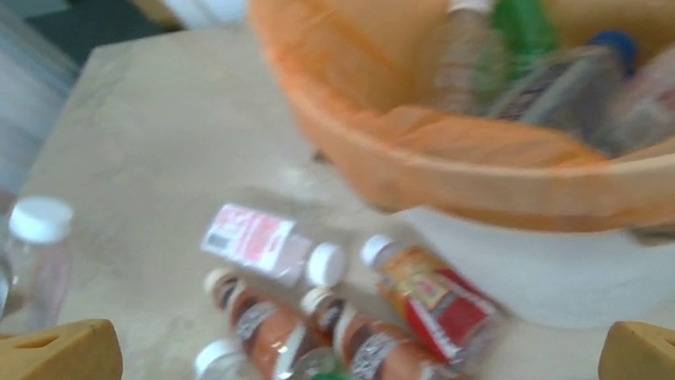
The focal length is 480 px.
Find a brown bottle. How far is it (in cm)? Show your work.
Location: (278, 341)
Edge pixels: (243, 346), (295, 309)
Span in the image = sqrt((295 - 243)**2 + (346 - 309)**2) = 64 px
True span ~ 5.3 cm
Distance = focal length * true span / span in the image = 480 * 5.3 / 64 = 39.8 cm
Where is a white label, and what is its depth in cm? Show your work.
Location: (249, 237)
Edge pixels: (238, 262), (256, 210)
Span in the image = sqrt((256 - 238)**2 + (262 - 210)**2) = 55 px
True span ~ 5.5 cm
Distance = focal length * true span / span in the image = 480 * 5.5 / 55 = 48.0 cm
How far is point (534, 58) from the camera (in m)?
0.326
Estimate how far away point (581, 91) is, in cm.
27.1
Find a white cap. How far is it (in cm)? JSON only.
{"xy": [39, 219], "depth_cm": 35.1}
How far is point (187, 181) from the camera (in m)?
0.614
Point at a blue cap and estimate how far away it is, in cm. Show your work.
Location: (618, 39)
Edge pixels: (601, 32), (634, 61)
Span in the image = sqrt((634 - 601)**2 + (61 - 32)**2) = 44 px
True span ~ 2.9 cm
Distance = focal length * true span / span in the image = 480 * 2.9 / 44 = 31.6 cm
